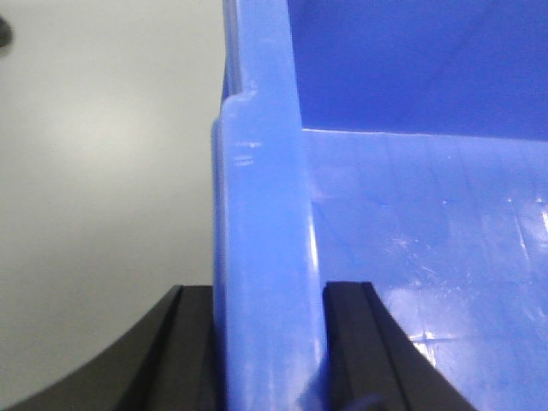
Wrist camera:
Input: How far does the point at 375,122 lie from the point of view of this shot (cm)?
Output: 31.7 cm
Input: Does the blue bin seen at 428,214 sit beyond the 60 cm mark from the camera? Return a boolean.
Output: false
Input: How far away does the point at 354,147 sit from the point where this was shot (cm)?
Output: 32.2 cm
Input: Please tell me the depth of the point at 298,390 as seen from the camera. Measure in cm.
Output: 7.4 cm
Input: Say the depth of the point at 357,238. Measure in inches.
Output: 11.6 in
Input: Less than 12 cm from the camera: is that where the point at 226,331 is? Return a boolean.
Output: true
